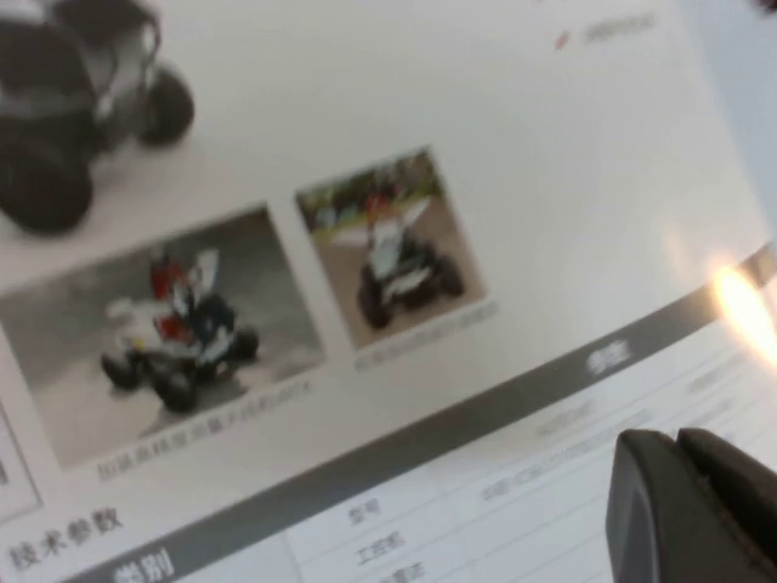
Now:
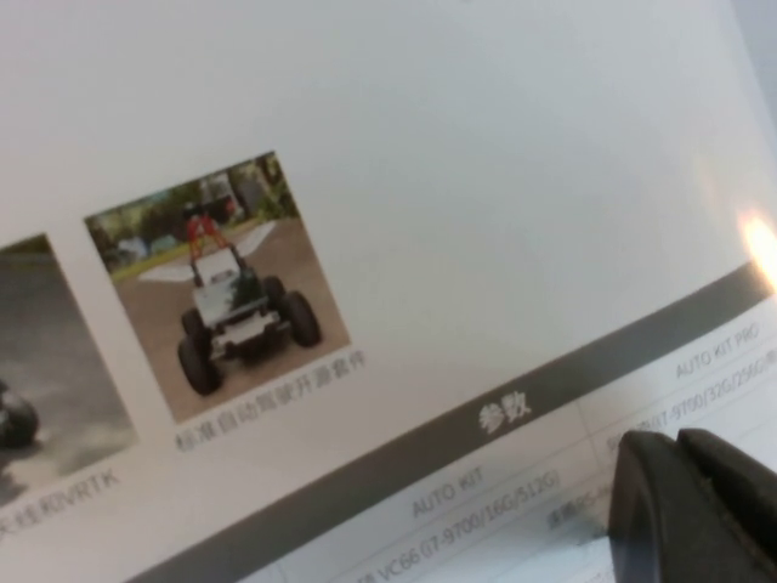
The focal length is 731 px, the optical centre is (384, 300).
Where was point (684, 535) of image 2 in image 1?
on the gripper
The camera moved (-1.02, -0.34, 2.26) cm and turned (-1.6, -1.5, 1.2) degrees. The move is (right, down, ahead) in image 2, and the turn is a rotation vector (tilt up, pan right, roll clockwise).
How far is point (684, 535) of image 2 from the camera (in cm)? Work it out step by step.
In image 1: it moves with the camera, so can't triangulate
Depth by eye ~ 8.0 cm
